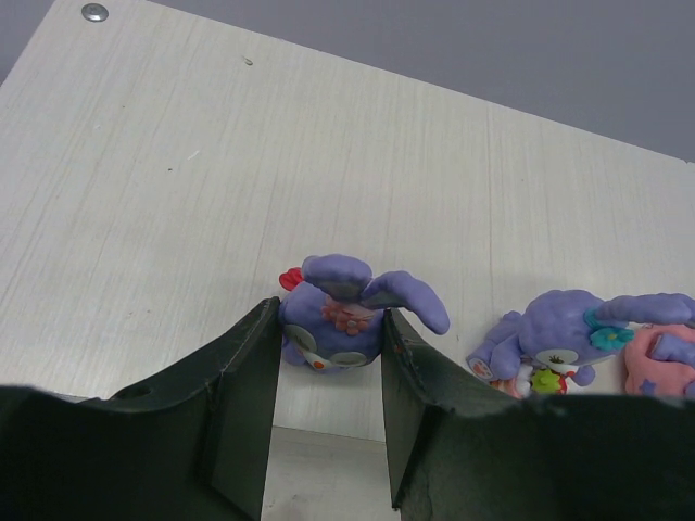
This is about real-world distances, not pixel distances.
The Euclidean distance from the spot at (427, 402) to the spot at (190, 59) measures 8.6 inches.
Of the spot at (321, 360) and the spot at (529, 88), the one nearer the lens is the spot at (321, 360).
Along the camera's viewing axis, the spot at (427, 402) is 2.6 inches out.
From the viewpoint of this photo, the spot at (79, 392) is 5.9 inches away.
The range offset of the spot at (294, 433) beyond the spot at (27, 500) is 5.1 inches.
The real-world distance between the spot at (294, 433) and the spot at (529, 88) is approximately 8.9 inches.
The camera is separated from the spot at (190, 59) by 8.5 inches.
A straight line from the spot at (79, 392) to the spot at (321, 360) would be 3.5 inches long.
